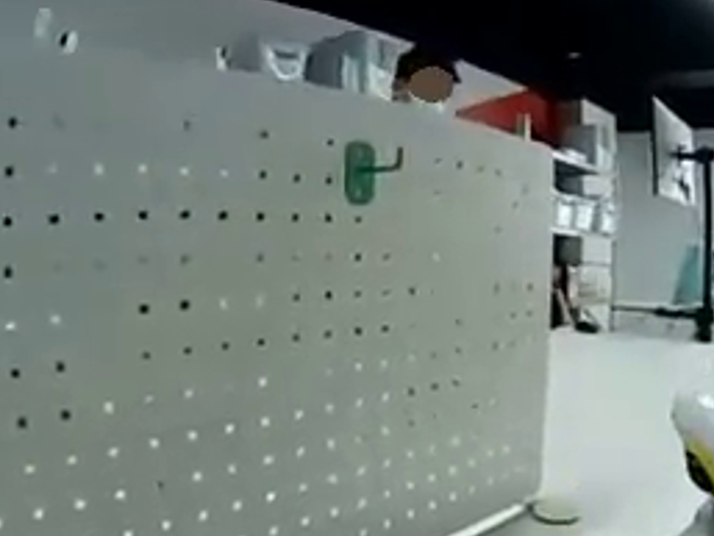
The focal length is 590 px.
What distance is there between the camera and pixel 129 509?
0.302 meters

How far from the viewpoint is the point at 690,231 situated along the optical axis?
4.401m

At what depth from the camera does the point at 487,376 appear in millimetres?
502

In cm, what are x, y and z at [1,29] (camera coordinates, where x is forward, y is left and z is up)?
(224.4, 167.9, 119.2)

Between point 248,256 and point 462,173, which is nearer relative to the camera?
point 248,256

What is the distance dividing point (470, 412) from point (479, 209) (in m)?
0.174

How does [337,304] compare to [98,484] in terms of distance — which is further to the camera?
[337,304]

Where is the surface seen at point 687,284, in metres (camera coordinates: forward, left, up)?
(2.007, -1.252, -0.023)

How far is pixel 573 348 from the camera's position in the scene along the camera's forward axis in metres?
1.634

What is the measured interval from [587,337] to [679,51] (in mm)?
3373

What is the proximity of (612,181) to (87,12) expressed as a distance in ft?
13.667

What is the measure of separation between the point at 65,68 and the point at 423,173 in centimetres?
26.9

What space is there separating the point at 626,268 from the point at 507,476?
471.1cm

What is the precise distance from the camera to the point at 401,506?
0.438 m

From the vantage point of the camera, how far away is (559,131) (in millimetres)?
4738

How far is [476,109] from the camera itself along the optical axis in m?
4.358

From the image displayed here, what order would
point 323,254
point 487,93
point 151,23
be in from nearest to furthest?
point 323,254 < point 151,23 < point 487,93

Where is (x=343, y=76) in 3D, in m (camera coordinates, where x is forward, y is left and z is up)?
(2.910, 0.091, 0.982)

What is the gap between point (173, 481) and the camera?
322 mm

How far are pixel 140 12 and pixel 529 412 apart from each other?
115.11 inches

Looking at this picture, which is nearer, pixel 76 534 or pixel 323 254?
pixel 76 534

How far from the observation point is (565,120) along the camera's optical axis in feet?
15.655

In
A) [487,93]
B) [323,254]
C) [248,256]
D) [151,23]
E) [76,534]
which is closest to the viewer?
[76,534]
